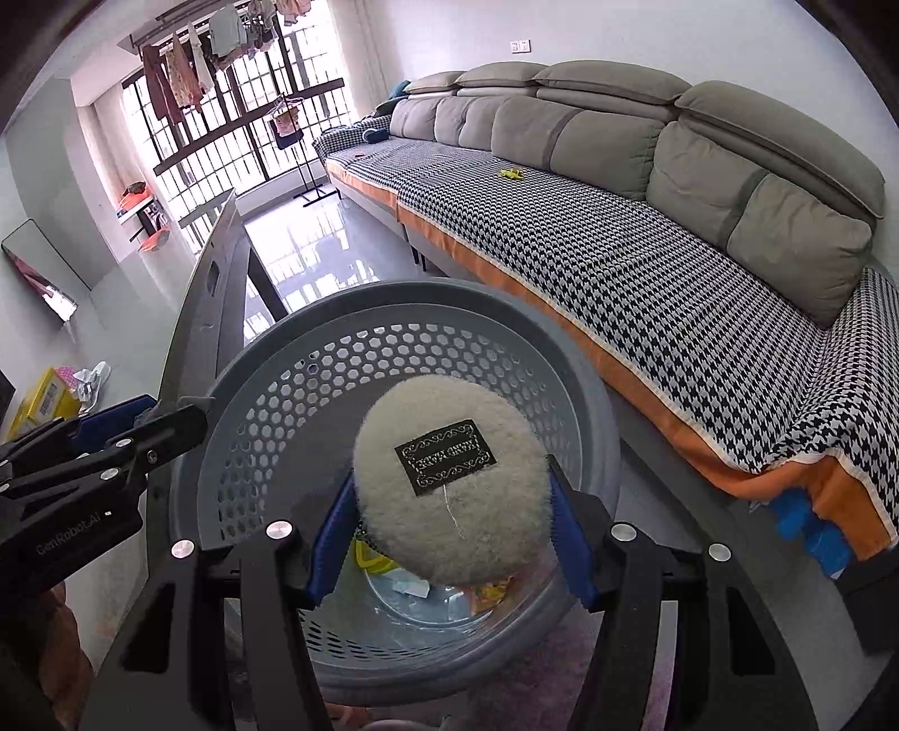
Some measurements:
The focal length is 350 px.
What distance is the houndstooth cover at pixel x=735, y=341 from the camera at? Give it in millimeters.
~480 mm

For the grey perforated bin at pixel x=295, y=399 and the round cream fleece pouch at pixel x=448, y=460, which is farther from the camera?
the grey perforated bin

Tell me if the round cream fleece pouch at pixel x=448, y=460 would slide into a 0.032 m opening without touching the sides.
no

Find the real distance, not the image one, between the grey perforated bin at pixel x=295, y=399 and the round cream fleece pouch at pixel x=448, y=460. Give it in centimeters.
~22.3 cm

